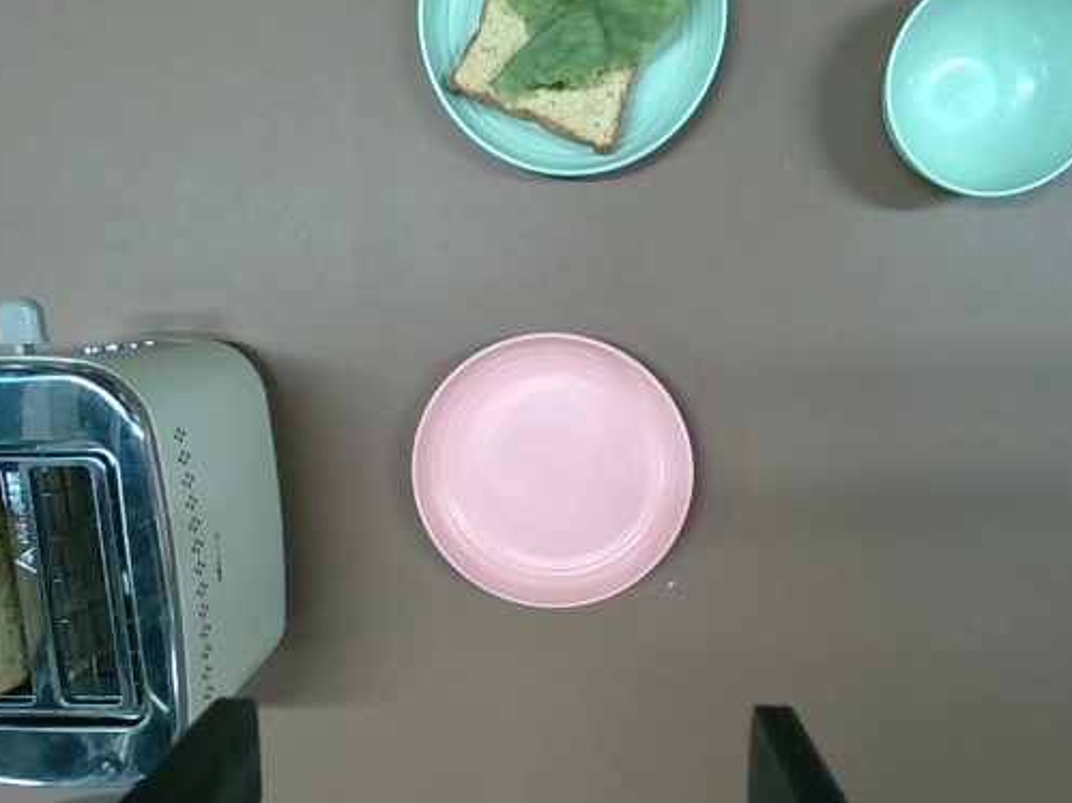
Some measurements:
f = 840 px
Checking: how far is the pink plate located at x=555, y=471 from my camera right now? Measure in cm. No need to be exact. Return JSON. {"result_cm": 61}
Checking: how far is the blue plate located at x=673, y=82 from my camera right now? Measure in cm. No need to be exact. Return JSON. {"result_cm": 54}
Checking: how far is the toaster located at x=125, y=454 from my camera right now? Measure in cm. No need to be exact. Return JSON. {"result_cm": 44}
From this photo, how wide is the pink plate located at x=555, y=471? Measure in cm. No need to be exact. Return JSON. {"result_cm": 20}
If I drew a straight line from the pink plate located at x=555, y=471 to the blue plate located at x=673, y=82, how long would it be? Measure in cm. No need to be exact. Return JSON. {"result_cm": 28}
